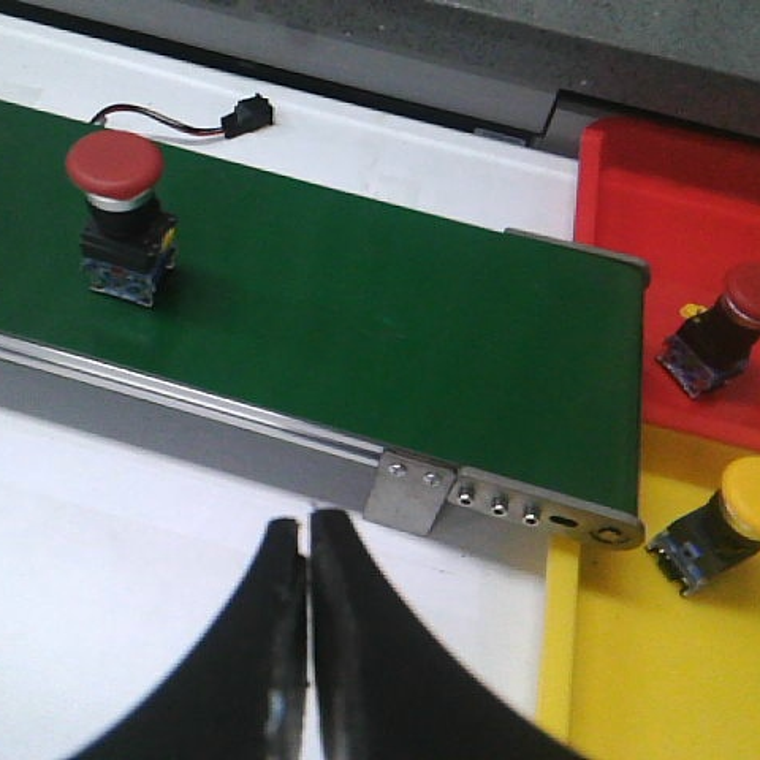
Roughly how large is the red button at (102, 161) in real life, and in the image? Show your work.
Physical size ≈ 3.8 cm
Edges: (68, 154), (160, 173)
Size in the image = √((160 − 68)² + (173 − 154)²) = 94 px
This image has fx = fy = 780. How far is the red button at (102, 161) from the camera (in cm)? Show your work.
Depth = focal length × physical size / size in the image = 780 × 3.8 / 94 = 31.5 cm
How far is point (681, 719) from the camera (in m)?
0.34
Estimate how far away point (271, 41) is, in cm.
57.3
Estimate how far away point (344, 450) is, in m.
0.34
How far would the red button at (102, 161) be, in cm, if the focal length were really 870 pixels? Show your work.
Depth = focal length × physical size / size in the image = 870 × 3.8 / 94 = 35.2 cm
